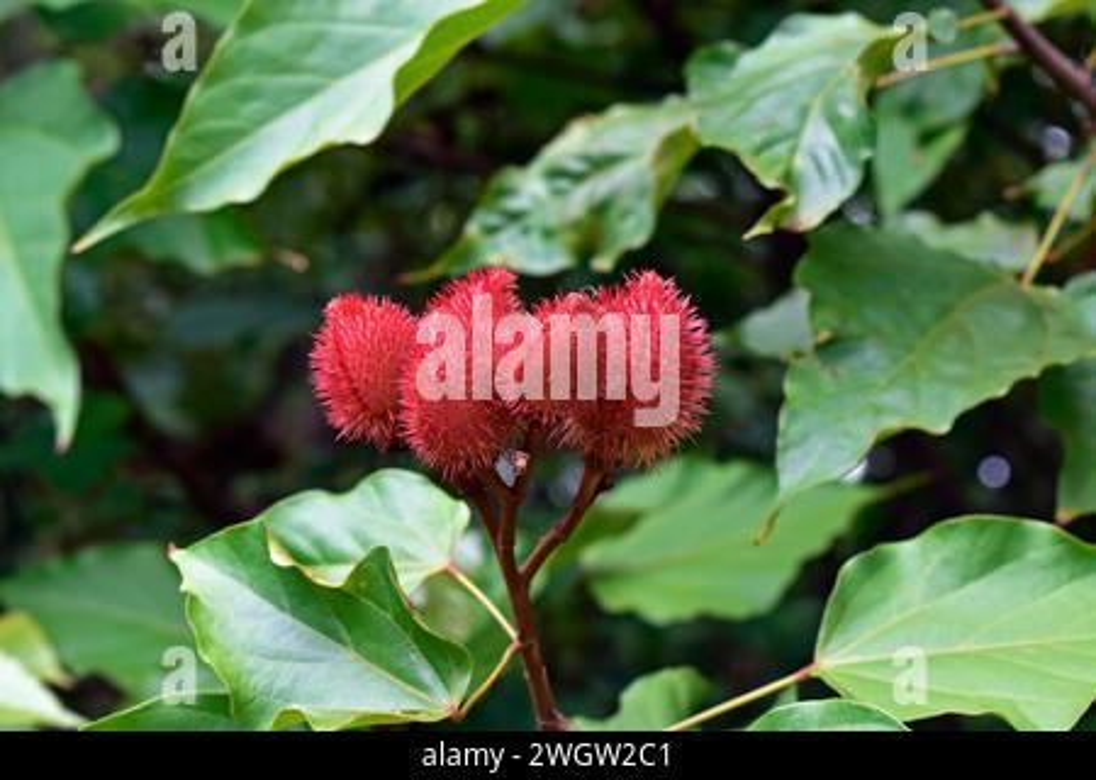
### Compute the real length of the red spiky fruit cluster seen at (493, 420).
3.2 in

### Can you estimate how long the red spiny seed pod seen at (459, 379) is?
1.7 in

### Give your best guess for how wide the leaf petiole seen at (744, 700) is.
0.1 in

